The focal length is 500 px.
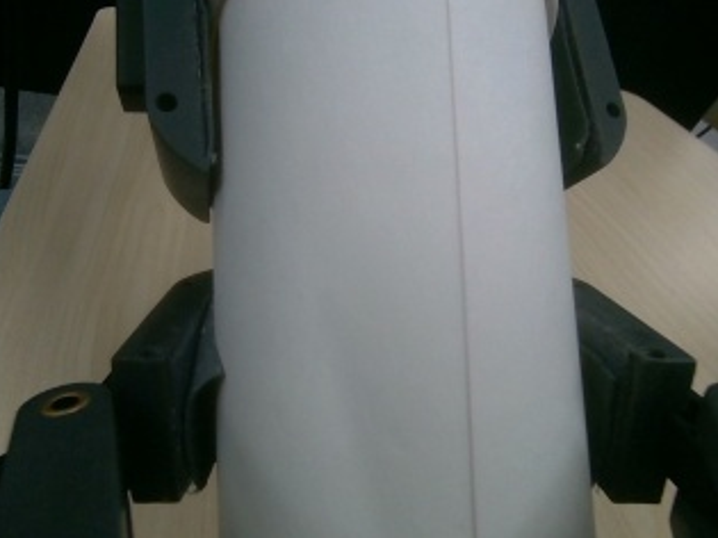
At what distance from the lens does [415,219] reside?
0.222ft

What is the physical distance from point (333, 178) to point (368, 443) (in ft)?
0.117

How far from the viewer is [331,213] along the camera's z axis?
0.222ft

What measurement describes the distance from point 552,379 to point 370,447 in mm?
28

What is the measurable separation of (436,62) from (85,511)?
0.232ft

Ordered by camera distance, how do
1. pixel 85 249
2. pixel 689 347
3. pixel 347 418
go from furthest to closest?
pixel 689 347 > pixel 85 249 > pixel 347 418

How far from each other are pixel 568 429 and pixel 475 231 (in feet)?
0.102

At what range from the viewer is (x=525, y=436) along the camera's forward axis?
0.067 m

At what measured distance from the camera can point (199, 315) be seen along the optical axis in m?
0.076

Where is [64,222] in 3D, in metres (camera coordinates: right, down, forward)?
(-0.133, -0.021, 0.216)

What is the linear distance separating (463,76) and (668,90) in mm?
1378

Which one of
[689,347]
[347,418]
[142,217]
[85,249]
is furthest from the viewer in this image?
[689,347]

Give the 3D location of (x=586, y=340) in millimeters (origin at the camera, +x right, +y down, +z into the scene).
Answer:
(35, 11, 79)

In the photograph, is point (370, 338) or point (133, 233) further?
point (133, 233)

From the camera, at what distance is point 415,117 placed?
71mm

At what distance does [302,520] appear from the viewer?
0.063m

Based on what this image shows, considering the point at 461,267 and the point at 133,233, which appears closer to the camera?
the point at 461,267

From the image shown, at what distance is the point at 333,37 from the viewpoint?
7.2 centimetres

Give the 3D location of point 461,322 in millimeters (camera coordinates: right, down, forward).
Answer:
(13, 7, 66)

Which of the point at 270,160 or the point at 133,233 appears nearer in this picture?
the point at 270,160

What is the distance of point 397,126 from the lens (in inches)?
2.79

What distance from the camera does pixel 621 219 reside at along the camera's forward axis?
1.159 feet

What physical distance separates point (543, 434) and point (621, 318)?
24mm
